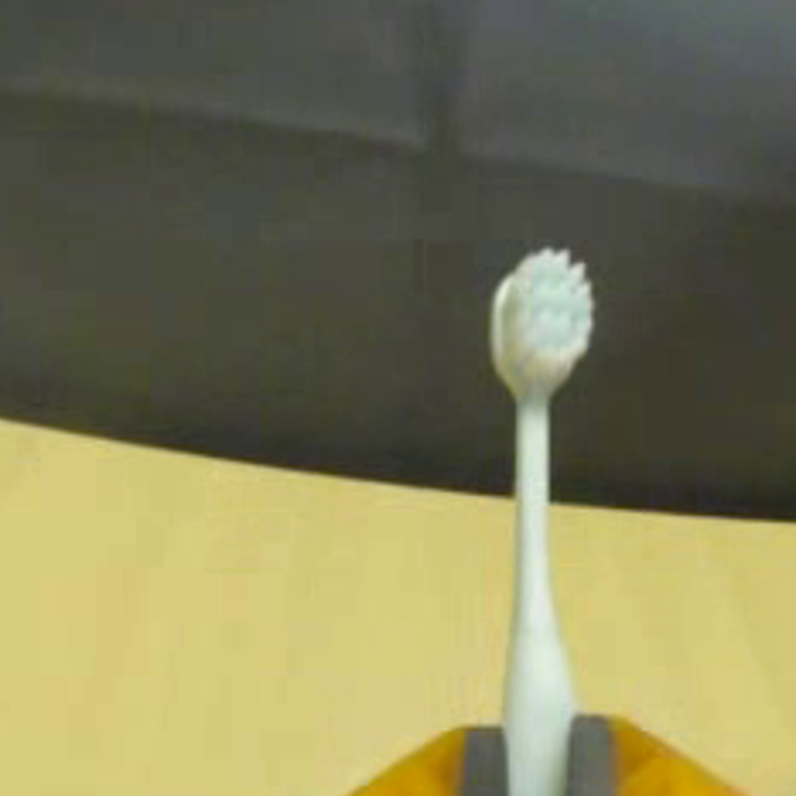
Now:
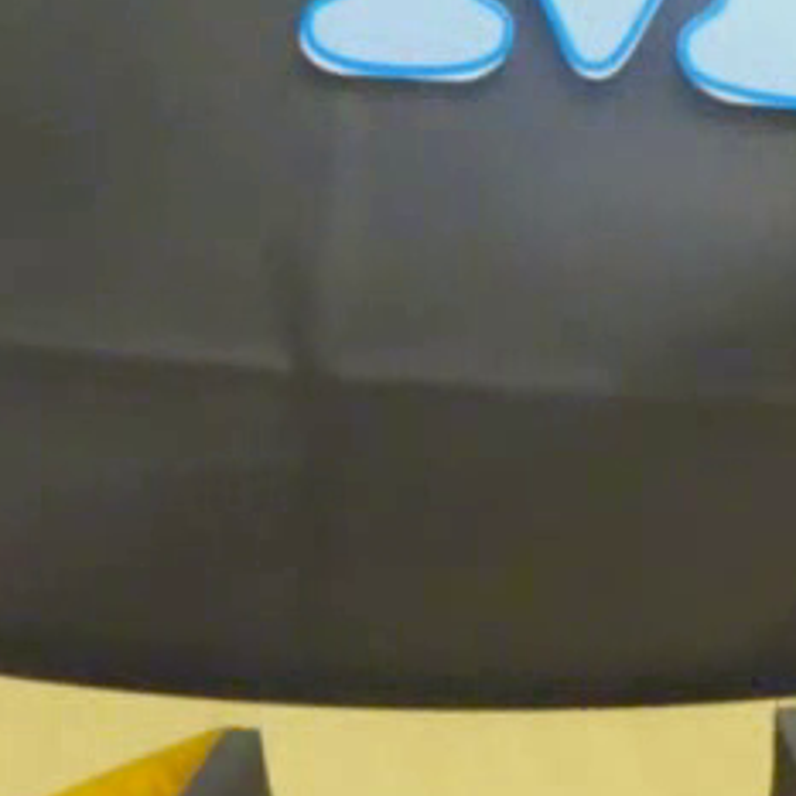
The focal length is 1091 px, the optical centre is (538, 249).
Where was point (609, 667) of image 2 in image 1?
[695, 474]
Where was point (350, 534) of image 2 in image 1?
[465, 319]
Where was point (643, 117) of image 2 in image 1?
out of view
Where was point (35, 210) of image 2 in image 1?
out of view
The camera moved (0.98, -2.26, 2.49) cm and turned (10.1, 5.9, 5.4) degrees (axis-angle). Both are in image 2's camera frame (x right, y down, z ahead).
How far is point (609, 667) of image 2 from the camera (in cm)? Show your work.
In image 1: (695, 474)
Lens distortion: too large to triangulate
Depth ≈ 74.2 cm
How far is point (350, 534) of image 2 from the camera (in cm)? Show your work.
In image 1: (465, 319)
Lens distortion: too large to triangulate
Depth ≈ 70.3 cm
